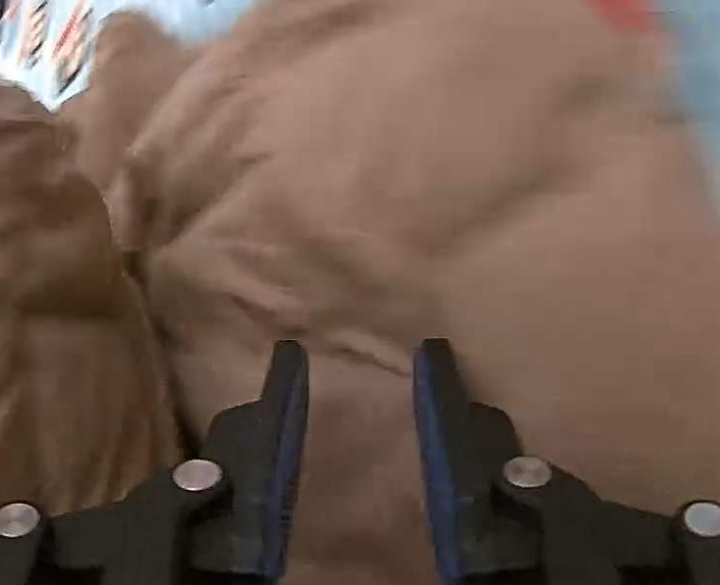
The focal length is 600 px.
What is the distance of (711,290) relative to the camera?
119 mm

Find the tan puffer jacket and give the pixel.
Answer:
(273,207)

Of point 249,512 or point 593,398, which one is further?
point 593,398

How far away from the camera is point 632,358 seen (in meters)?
0.125

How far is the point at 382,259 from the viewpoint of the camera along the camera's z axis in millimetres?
159

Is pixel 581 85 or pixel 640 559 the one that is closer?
pixel 640 559

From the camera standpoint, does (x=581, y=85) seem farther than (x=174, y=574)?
Yes

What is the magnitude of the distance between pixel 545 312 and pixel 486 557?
76 millimetres

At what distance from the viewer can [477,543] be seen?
2.79 inches

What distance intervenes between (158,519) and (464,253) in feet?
0.329

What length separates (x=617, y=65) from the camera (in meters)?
0.136

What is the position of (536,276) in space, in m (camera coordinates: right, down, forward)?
(0.041, -0.003, 0.136)

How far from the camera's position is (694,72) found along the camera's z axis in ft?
0.482

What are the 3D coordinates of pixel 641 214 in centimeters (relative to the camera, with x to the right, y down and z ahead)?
(6.4, -1.6, 12.7)

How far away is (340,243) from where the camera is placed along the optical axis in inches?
6.52

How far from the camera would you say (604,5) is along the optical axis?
0.161 metres

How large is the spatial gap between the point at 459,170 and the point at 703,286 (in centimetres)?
6.6
